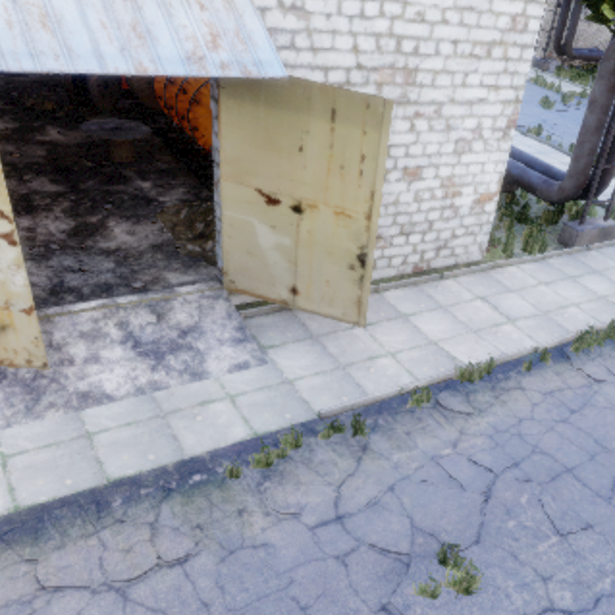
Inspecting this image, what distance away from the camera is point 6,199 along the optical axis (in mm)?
8285

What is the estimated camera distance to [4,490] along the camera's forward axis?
321 inches

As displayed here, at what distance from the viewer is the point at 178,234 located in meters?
13.7

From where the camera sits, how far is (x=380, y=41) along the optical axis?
1091 centimetres

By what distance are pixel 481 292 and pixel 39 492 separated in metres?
9.19

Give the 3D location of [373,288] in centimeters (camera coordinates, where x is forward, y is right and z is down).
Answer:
(1288, 143, -37)

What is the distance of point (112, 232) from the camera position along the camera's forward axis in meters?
13.8

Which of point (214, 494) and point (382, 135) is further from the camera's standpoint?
point (382, 135)

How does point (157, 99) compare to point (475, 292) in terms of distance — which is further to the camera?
point (157, 99)

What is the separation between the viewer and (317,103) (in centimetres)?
953

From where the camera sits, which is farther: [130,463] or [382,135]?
[382,135]

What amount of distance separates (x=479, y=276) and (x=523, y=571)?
26.5ft

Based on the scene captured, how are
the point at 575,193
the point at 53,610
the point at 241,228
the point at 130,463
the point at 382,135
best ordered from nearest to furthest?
1. the point at 53,610
2. the point at 130,463
3. the point at 382,135
4. the point at 241,228
5. the point at 575,193

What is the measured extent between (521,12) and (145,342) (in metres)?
9.17

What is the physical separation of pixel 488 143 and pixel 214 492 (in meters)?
9.17

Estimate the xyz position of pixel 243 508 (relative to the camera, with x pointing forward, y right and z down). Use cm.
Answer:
(795, -77, 259)

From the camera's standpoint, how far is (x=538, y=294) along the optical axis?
1345 cm

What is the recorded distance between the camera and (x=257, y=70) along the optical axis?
8.63 metres

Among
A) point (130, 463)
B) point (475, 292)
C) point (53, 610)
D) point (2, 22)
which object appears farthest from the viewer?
point (475, 292)

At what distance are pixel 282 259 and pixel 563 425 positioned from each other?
5562mm

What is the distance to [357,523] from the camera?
25.4ft

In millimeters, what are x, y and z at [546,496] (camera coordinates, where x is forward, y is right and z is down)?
(8135, 3408, 2698)

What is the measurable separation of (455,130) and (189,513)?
8.89 meters
